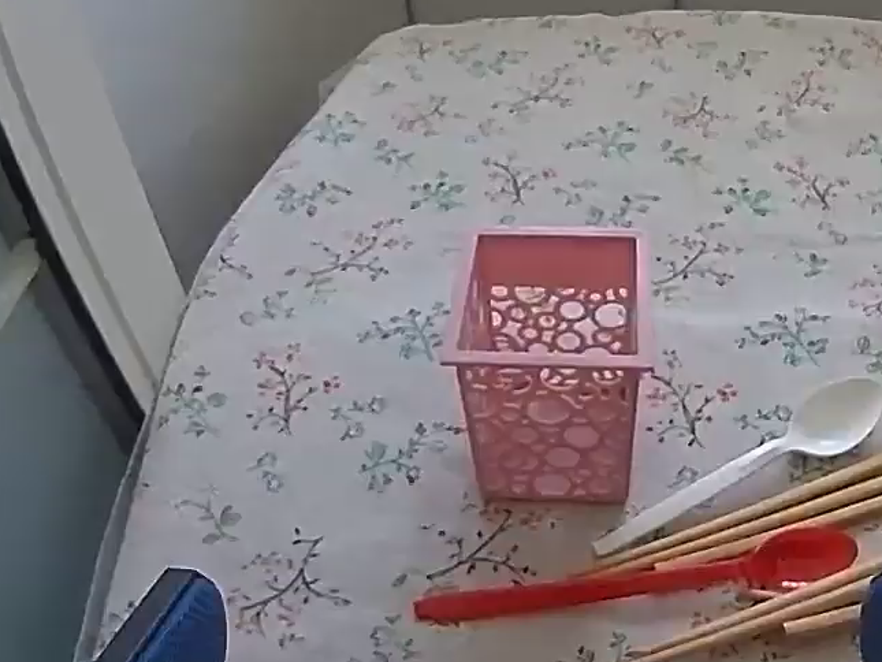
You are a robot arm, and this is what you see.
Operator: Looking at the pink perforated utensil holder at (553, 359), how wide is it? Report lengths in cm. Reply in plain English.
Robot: The breadth of the pink perforated utensil holder at (553, 359) is about 7.3 cm.
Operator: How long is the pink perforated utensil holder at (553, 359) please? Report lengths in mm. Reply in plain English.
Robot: The physical length of the pink perforated utensil holder at (553, 359) comes to roughly 117 mm.
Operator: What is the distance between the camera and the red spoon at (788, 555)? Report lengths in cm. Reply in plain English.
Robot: The estimated depth of the red spoon at (788, 555) from the camera is 34.6 cm.
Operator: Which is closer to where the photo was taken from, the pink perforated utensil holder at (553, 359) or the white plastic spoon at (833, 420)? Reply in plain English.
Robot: When the pink perforated utensil holder at (553, 359) and the white plastic spoon at (833, 420) are compared by distance to the camera, the closer is the pink perforated utensil holder.
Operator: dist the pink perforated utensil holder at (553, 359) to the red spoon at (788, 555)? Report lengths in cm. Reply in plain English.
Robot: Straight-line distance, the pink perforated utensil holder at (553, 359) to the red spoon at (788, 555): 14.0 cm.
